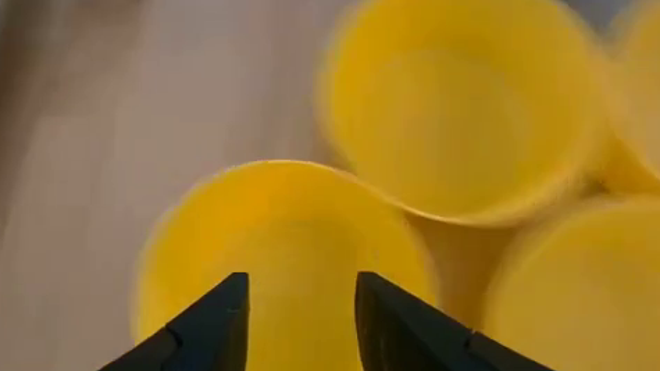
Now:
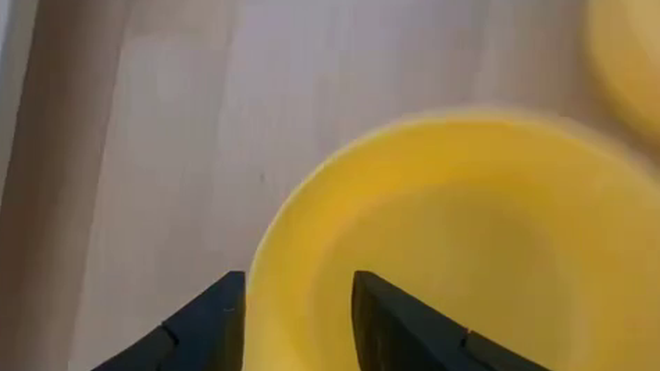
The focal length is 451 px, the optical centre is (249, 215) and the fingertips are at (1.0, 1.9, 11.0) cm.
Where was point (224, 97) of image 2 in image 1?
[105, 161]
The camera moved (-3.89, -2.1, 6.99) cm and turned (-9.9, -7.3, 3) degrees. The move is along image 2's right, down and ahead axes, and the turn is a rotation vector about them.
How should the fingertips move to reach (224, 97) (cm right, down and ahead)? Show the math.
Same point in image 1: (105, 161)
Lens distortion: small
Corrected for the turn = (105, 161) rotated by (9.9, 7.3, -3) degrees = (158, 89)
Shift in x = 158 - 224 = -66 px
Pixels from centre = 158 - 249 = -91 px
Depth = (focal length * move right - pixels from centre * move ahead) / shift = (451 * (-3.89) - (-91) * 6.99) / (-66) = (-1754.39 - (-636.09)) / (-66) = -1118.3 / (-66) = 16.9 cm
Right of the camera = (x - centre x) * depth / focal length = (224 - 249) * 16.9 / 451 = -0.9 cm
Down from the camera = (y - centre y) * depth / focal length = (97 - 215) * 16.9 / 451 = -4.4 cm
Offset = (right, down, depth) - fingertips = (-0.9, -4.4, 16.9) - (1.0, 1.9, 11.0) = (-1.9, -6.3, 5.9) cm
Between the fingers? no
